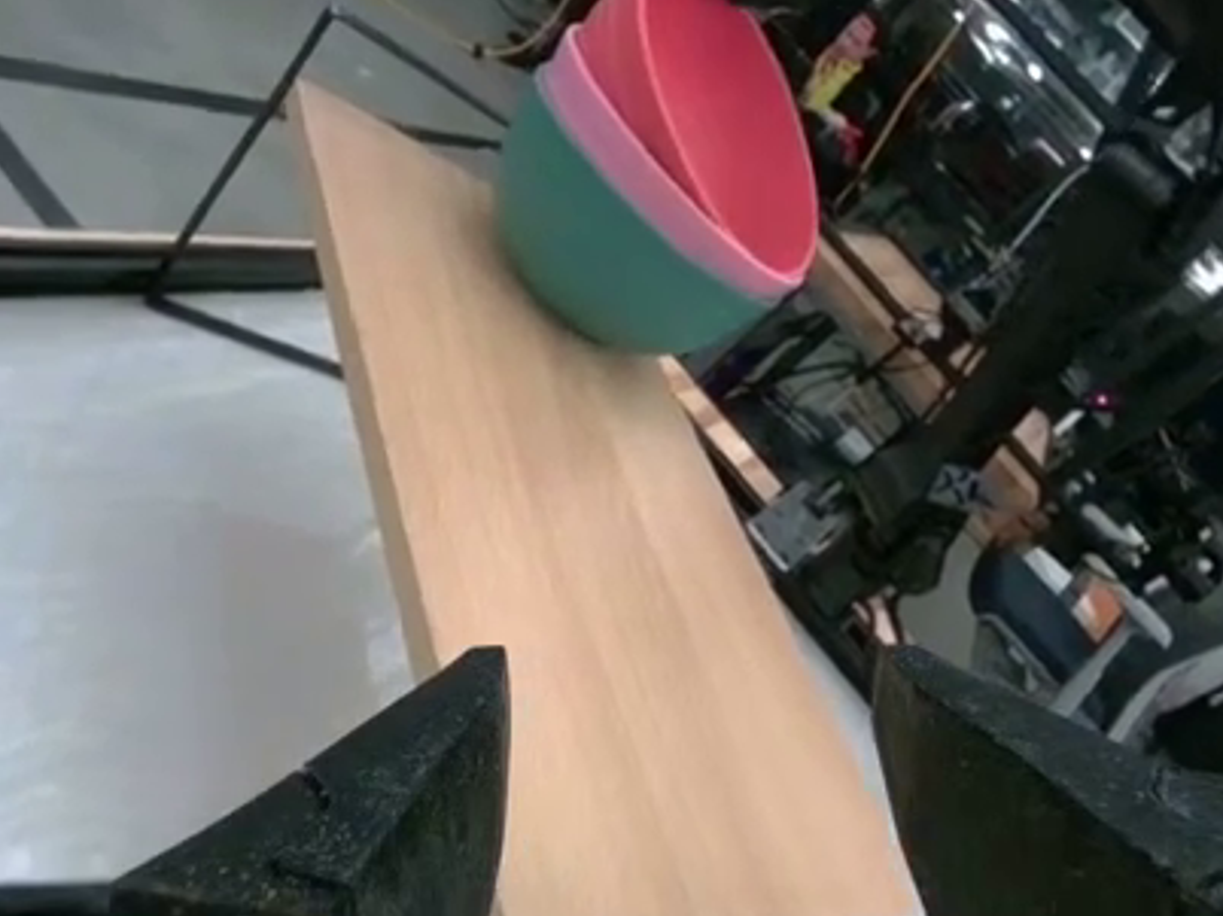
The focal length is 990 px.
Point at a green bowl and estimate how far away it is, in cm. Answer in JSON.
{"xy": [600, 266], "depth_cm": 41.1}
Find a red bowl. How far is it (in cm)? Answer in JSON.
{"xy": [689, 71], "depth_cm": 45.9}
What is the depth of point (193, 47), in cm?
235.2
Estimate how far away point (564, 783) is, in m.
0.264
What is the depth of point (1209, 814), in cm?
6.8
